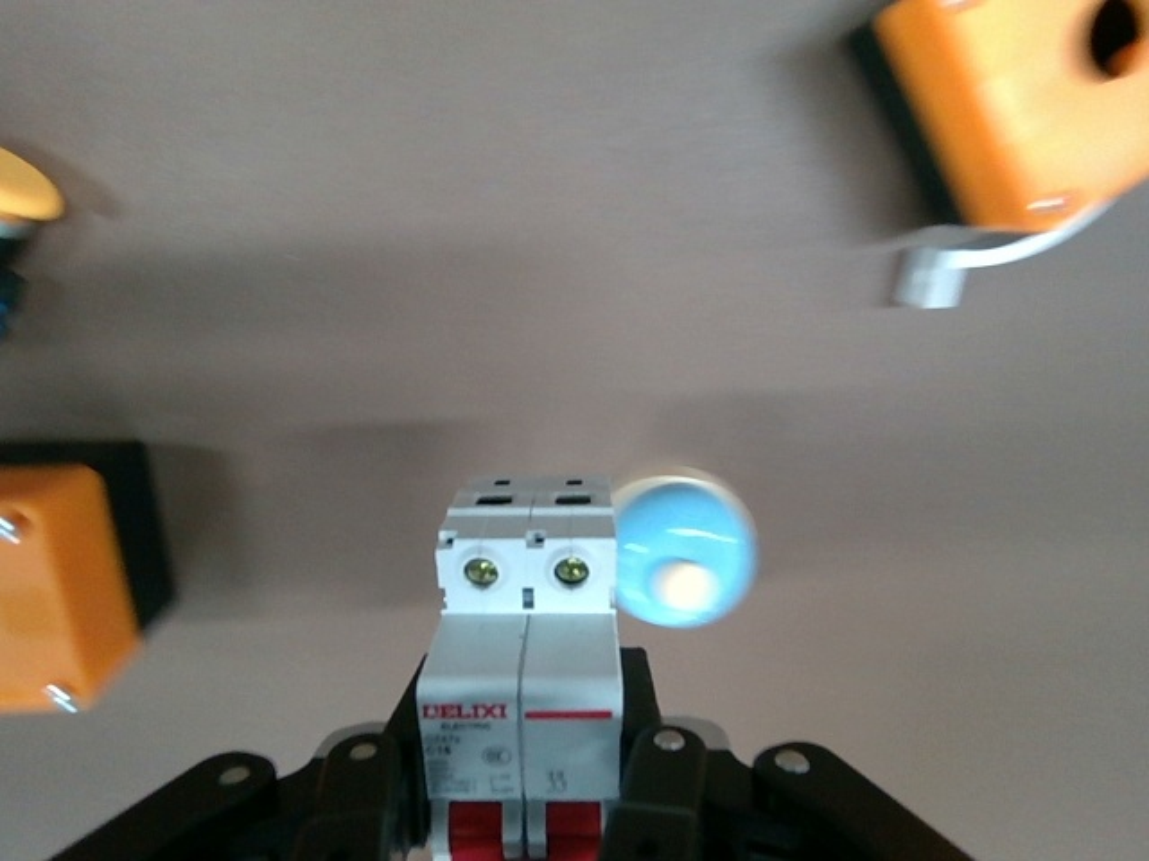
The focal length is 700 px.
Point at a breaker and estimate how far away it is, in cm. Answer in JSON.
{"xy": [521, 680], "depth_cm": 11.6}
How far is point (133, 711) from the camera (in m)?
0.32
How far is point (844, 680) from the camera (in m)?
0.32
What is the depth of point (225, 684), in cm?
31.6
